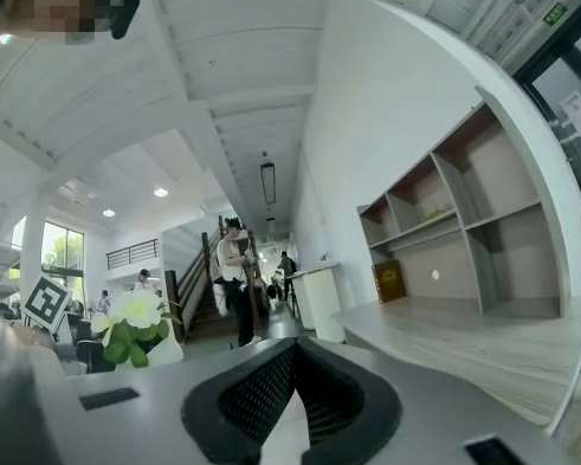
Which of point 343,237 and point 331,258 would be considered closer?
point 343,237

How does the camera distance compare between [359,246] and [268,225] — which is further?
[268,225]

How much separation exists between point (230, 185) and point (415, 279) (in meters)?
2.98

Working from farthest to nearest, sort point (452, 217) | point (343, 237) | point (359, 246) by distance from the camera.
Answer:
point (343, 237)
point (359, 246)
point (452, 217)

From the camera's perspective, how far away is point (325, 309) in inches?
58.82

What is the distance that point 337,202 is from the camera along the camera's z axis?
1725 millimetres

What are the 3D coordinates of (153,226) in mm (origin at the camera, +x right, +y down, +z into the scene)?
(-3367, -209, 3814)

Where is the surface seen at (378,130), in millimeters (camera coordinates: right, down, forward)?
(495, -596, 908)

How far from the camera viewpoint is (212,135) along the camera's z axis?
1.89m

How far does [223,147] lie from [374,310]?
2.52 metres

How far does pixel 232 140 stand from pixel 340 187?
161.8cm

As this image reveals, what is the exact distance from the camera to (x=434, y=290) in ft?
2.22

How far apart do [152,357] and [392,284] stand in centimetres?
107.0

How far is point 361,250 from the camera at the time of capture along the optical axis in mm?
1400

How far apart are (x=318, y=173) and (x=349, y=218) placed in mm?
832

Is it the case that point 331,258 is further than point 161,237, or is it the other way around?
point 161,237

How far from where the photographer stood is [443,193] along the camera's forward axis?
1.916ft

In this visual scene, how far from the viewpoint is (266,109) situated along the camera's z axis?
191.9 cm

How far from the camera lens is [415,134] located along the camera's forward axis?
2.147 feet

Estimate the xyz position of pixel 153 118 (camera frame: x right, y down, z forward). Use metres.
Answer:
(-1.354, -1.157, 1.394)

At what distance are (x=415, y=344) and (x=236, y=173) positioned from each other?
314.8 cm

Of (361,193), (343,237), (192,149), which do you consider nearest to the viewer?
(361,193)

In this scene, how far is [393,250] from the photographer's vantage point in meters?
0.96
